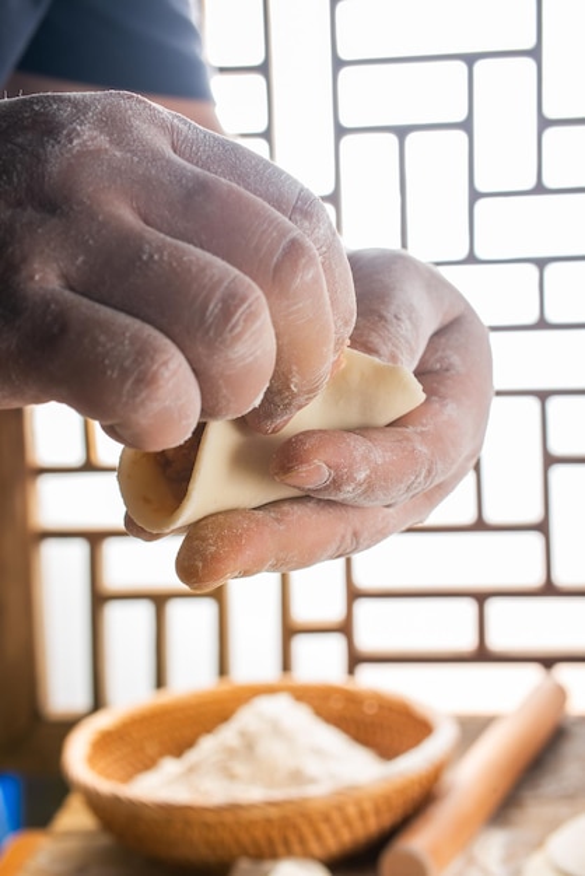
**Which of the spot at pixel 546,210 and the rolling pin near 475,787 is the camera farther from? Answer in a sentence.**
Of the pair the spot at pixel 546,210 and the rolling pin near 475,787, the one farther out is the spot at pixel 546,210.

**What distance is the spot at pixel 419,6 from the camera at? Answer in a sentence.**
The spot at pixel 419,6 is at a depth of 1.291 m.

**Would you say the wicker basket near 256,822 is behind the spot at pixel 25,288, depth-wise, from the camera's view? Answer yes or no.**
Yes.

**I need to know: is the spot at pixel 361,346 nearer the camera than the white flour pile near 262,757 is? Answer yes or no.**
Yes.

